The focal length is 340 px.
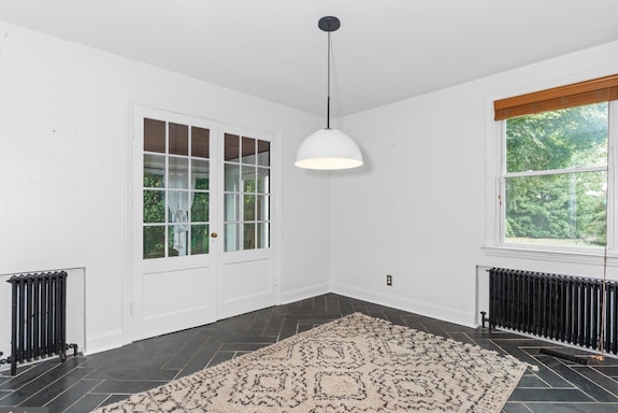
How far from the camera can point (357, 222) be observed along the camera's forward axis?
4897 millimetres

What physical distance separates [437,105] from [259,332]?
10.5ft

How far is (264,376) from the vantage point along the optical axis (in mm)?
2571

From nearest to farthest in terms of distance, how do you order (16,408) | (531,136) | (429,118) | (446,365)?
1. (16,408)
2. (446,365)
3. (531,136)
4. (429,118)

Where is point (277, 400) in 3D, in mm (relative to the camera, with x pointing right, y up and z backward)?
(-200, -1258, -2253)

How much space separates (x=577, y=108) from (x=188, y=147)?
12.5 ft

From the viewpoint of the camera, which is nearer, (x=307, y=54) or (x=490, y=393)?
(x=490, y=393)

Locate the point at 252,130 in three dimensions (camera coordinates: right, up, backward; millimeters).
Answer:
(-705, 944, -4277)

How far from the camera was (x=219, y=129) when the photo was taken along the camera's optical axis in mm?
3946

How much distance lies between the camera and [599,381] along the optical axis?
2.46 m

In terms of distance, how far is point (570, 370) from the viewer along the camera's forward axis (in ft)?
8.61

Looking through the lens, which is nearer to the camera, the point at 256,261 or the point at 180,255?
the point at 180,255

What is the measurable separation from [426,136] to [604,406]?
291 cm

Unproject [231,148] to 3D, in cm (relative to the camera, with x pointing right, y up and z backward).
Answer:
(-92, 68, -410)

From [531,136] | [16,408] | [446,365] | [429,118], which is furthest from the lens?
[429,118]

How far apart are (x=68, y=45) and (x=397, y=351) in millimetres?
3852

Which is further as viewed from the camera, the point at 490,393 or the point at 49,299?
the point at 49,299

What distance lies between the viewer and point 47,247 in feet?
9.40

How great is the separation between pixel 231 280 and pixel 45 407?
203 cm

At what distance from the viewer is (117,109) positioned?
3.23m

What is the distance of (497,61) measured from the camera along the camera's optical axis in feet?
10.6

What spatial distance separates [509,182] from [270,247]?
2876 mm

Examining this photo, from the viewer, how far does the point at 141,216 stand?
132 inches
